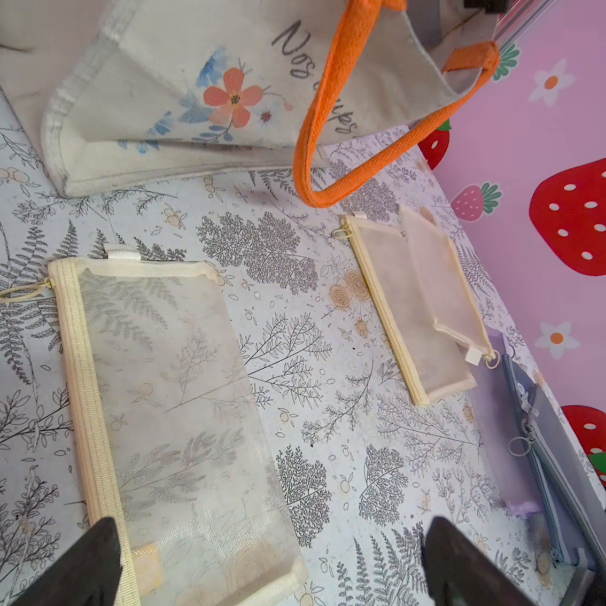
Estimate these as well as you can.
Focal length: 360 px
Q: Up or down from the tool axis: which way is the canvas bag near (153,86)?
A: up
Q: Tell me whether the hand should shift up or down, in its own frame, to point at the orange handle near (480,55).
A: up
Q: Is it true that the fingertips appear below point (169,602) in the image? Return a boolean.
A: false
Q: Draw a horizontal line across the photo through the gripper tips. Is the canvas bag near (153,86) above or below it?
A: above
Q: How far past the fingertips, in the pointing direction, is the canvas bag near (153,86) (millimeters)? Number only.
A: 202
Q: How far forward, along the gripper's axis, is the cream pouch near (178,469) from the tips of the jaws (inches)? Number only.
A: 3.9
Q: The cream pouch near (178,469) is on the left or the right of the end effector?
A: left
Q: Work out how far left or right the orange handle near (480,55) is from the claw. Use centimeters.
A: right: 14.8
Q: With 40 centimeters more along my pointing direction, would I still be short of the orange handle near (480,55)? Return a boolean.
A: false
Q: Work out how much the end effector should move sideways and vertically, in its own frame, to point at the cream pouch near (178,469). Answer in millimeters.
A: left: 62 and down: 87
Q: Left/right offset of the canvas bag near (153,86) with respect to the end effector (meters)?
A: left: 0.078
